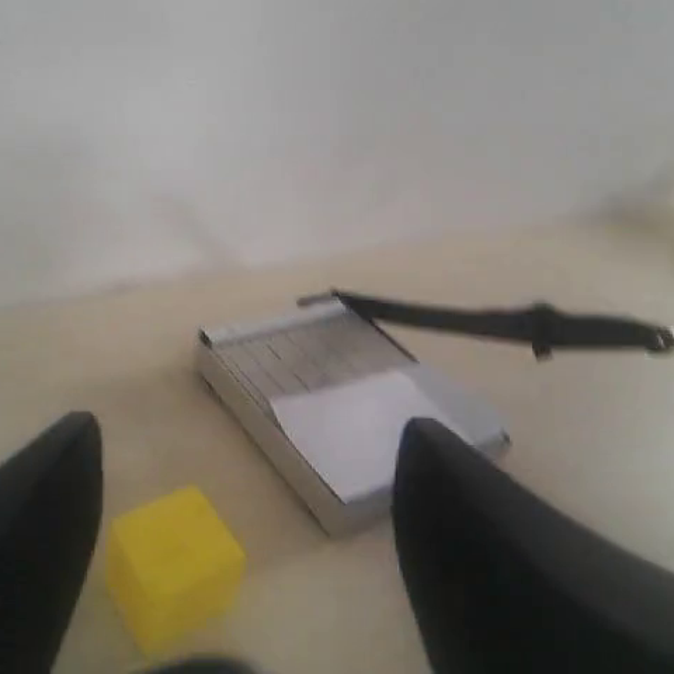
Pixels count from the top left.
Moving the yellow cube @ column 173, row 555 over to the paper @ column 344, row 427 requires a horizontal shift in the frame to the right.
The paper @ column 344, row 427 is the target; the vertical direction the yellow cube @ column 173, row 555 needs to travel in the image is up.
